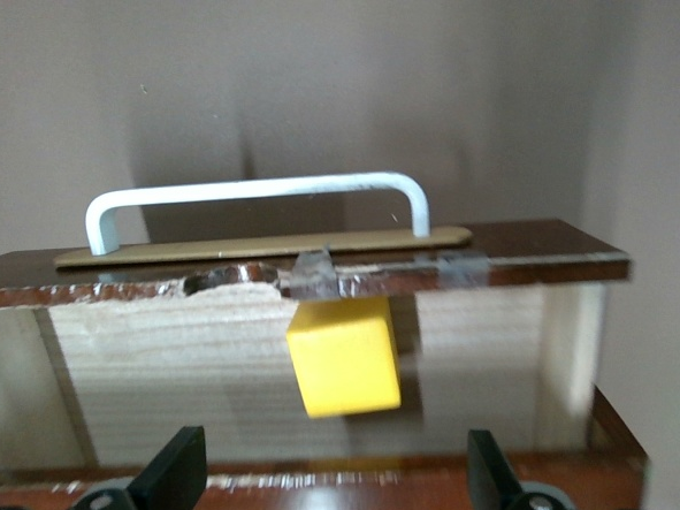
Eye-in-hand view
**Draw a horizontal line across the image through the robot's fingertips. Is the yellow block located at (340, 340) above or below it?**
above

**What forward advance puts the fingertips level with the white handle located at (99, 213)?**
63 mm

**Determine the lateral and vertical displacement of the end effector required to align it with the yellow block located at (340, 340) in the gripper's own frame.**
left by 3 mm, up by 25 mm

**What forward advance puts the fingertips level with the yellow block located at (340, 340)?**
51 mm

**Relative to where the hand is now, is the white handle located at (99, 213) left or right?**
left

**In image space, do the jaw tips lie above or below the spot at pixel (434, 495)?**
above

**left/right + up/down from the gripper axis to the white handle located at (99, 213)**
left by 120 mm, up by 85 mm

